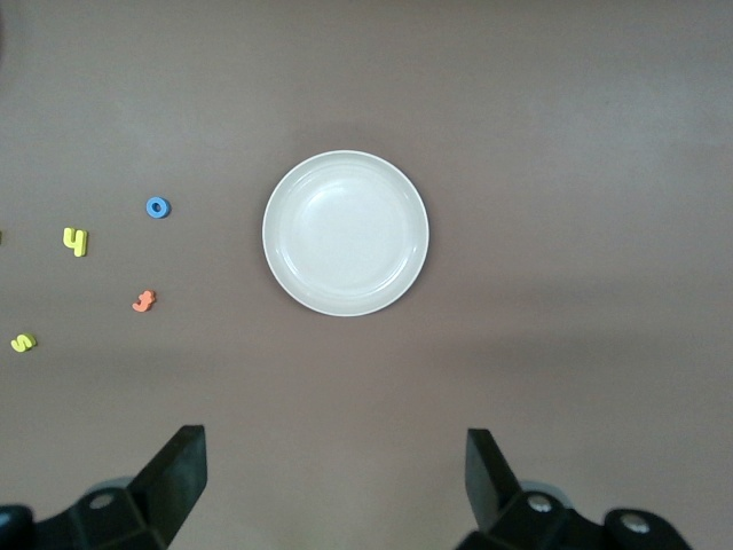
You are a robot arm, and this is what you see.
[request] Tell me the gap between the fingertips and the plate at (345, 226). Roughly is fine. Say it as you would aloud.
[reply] Forty centimetres.
